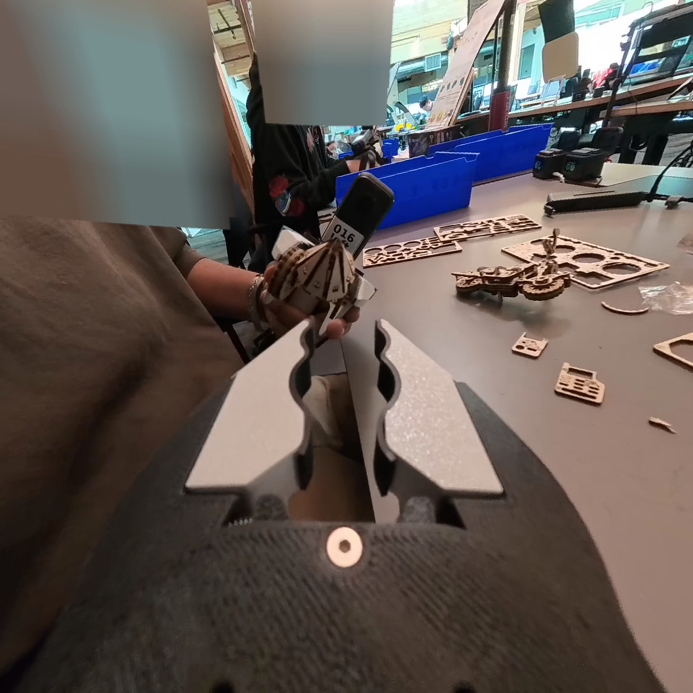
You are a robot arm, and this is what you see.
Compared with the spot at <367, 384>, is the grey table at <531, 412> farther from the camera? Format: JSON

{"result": false}

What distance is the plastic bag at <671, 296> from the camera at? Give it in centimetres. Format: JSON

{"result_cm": 28.4}

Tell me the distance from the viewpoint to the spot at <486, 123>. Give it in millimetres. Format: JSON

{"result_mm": 2707}

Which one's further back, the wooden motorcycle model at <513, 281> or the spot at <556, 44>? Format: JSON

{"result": "spot at <556, 44>"}

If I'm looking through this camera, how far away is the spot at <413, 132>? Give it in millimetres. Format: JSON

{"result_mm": 1126}

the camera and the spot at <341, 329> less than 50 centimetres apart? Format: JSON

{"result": true}

